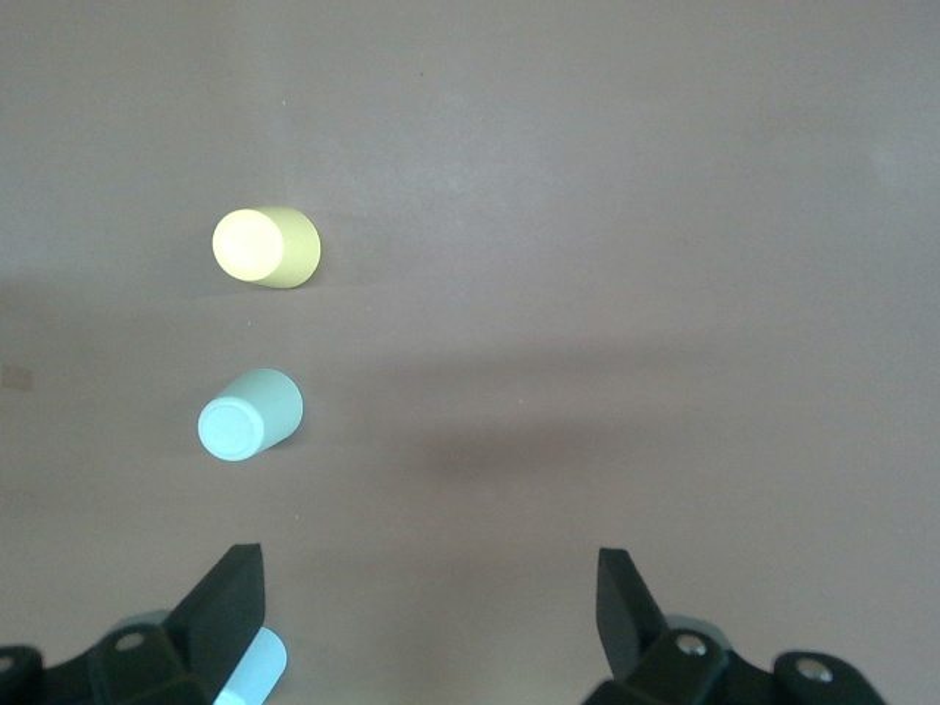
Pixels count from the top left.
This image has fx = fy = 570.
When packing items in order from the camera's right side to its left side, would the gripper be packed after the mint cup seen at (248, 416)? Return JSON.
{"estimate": "no"}
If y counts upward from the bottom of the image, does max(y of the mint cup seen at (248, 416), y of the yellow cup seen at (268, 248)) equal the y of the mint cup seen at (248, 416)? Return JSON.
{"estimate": "no"}
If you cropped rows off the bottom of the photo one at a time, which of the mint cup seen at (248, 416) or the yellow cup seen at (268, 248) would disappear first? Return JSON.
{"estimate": "the mint cup"}
